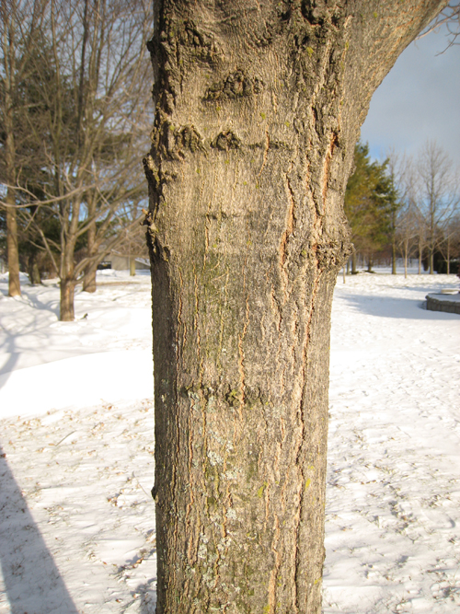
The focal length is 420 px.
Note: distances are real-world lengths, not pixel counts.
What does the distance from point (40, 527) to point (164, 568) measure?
2.41 metres

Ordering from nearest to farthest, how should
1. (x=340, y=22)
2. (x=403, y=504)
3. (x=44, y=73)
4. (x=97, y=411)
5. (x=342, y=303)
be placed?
(x=340, y=22) → (x=403, y=504) → (x=97, y=411) → (x=44, y=73) → (x=342, y=303)

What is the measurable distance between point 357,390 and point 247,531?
543 centimetres

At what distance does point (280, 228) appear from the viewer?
3.39ft

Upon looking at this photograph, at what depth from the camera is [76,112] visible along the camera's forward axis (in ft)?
32.2

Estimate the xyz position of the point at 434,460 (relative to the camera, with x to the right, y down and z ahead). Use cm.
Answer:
(194, 145, 398)

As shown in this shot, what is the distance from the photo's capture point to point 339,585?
2.43 meters

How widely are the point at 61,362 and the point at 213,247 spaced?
5856mm

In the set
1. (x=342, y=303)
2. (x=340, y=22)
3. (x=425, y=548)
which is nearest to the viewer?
(x=340, y=22)

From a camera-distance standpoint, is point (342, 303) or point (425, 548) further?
point (342, 303)

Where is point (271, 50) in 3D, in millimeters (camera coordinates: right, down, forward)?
(100, -612, 1003)

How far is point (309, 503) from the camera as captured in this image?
111 cm

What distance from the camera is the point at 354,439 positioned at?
4473mm

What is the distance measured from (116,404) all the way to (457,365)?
218 inches

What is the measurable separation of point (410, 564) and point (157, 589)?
6.82 ft

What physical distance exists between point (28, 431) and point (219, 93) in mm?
4948

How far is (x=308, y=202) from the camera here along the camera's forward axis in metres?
1.05

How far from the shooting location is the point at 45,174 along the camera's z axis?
13367 mm

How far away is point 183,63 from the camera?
3.42 ft

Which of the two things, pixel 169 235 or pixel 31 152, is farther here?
pixel 31 152

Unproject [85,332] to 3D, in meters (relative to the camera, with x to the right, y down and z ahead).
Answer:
(-3.05, 0.54, 8.86)

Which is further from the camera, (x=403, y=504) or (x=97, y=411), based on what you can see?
(x=97, y=411)

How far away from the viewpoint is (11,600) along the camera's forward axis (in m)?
2.34
